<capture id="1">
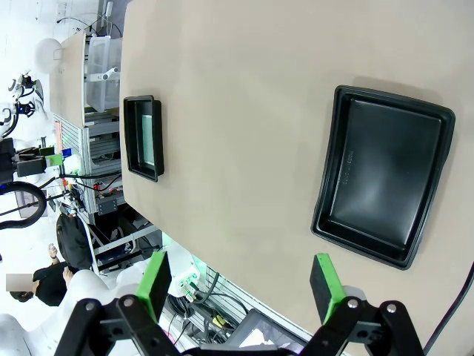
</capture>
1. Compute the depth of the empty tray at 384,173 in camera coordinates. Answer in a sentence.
The empty tray at 384,173 sits about 28.4 centimeters away.
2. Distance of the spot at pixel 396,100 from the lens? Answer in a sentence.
It's roughly 23.1 centimeters from the lens.
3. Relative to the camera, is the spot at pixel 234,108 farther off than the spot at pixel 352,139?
yes
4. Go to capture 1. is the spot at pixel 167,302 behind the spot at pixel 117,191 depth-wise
no
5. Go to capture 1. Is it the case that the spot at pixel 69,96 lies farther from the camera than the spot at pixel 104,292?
yes
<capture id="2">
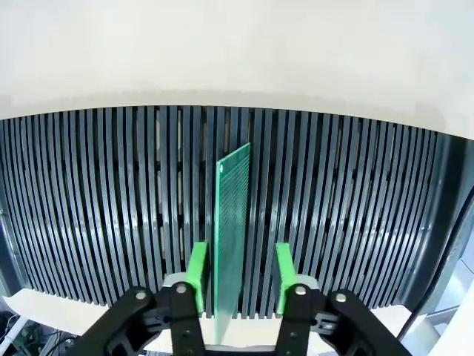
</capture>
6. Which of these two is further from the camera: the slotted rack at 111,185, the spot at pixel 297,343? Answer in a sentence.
The slotted rack at 111,185 is farther.
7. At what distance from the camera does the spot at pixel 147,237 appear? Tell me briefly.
Around 19.5 centimeters.
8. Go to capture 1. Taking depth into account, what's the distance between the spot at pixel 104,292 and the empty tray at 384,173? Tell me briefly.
Somewhere around 73.5 centimeters.
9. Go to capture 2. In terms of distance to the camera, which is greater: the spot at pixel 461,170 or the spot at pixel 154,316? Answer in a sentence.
I'd go with the spot at pixel 461,170.
